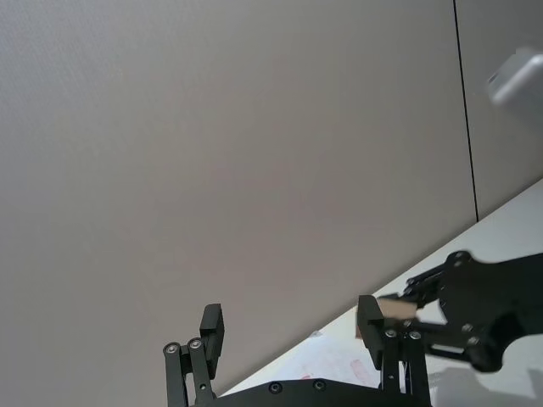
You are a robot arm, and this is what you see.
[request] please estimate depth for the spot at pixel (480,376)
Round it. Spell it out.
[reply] Thirty centimetres.
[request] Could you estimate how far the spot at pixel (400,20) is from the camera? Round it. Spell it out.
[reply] Forty-one centimetres.
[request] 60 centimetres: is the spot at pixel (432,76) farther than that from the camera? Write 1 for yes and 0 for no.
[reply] 0
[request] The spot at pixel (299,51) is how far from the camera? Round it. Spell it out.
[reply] Thirty-five centimetres.
